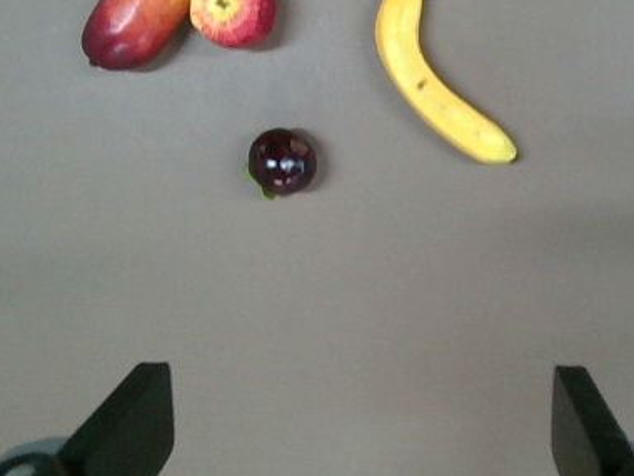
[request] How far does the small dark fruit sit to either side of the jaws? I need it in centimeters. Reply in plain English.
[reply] That's 9.5 cm left.
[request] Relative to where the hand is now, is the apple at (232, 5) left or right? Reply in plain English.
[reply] Left.
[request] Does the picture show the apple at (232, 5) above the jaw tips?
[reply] Yes.
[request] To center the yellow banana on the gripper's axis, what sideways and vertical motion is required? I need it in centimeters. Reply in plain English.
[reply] The move is 5.2 cm right and 6.2 cm up.
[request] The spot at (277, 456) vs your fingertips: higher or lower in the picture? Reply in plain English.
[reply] The spot at (277, 456) is lower in the picture.
